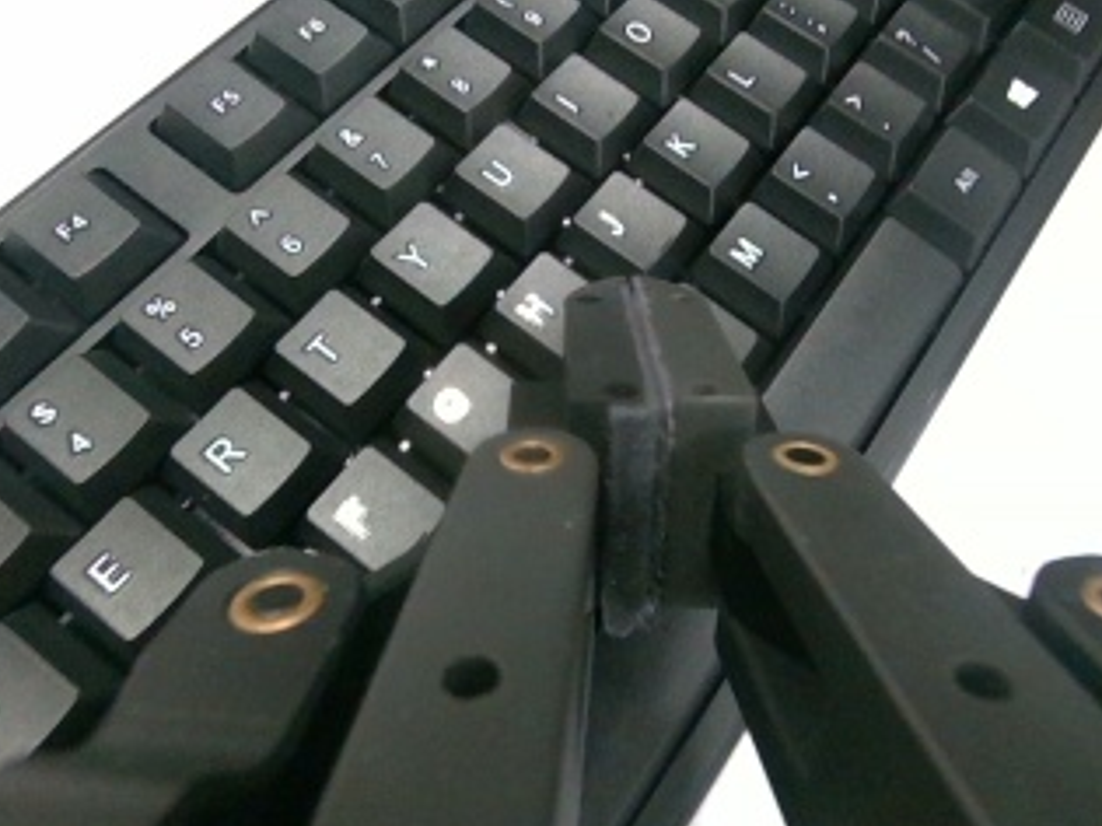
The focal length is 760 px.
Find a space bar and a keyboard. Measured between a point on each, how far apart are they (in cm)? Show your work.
Space bar: pixel (869, 334), depth ≈ 11.5 cm
Keyboard: pixel (124, 341), depth ≈ 10.4 cm
Gap in the image plane ≈ 10.6 cm
Depth gap = 11.5 − 10.4 = 1.1 cm
Total distance = √(gap in the image plane² + depth gap²) = √(10.6² + 1.1²) = 10.7 cm
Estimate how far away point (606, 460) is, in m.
0.080
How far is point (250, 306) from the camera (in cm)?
10.4
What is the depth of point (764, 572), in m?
0.072
